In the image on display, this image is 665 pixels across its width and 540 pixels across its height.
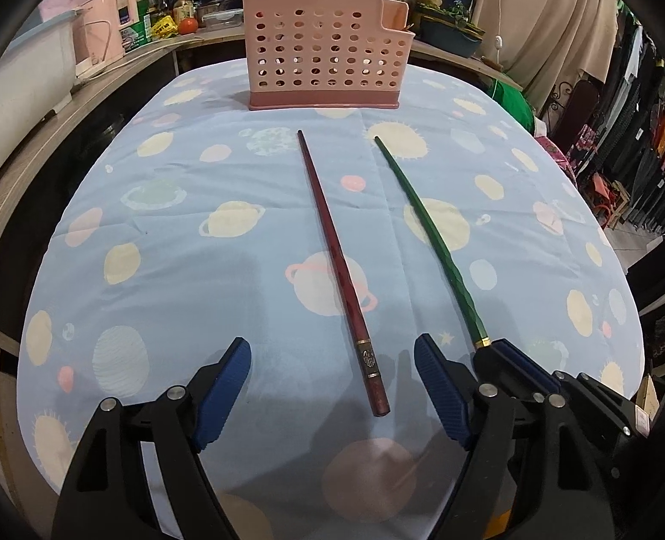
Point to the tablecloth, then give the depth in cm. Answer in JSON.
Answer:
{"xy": [168, 264], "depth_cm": 14.5}

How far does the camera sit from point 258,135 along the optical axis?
0.722ft

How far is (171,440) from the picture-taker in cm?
5.0

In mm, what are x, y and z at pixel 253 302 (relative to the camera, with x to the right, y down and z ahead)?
(-43, 18, 139)

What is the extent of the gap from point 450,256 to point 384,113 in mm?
196

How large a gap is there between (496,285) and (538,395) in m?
0.104

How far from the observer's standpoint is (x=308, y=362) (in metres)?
0.126

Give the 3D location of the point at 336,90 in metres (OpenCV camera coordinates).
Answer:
(0.005, -0.201, 0.245)

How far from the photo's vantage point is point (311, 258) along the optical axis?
0.156m

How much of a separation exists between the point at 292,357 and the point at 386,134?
0.224 metres

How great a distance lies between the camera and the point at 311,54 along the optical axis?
0.202 metres

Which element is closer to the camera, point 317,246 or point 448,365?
point 448,365

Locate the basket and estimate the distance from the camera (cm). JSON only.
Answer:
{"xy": [326, 54], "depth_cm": 20.3}

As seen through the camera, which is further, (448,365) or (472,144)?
(472,144)

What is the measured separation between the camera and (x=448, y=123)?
0.886 ft

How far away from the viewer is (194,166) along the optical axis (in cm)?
19.3

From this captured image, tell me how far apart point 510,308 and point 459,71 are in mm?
907

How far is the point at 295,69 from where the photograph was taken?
0.711ft

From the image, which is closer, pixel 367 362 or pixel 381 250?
pixel 367 362
